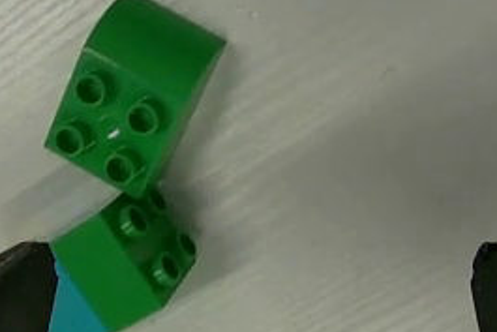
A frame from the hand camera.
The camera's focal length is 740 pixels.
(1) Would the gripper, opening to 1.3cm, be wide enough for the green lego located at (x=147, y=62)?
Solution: no
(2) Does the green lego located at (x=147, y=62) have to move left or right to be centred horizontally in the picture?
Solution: right
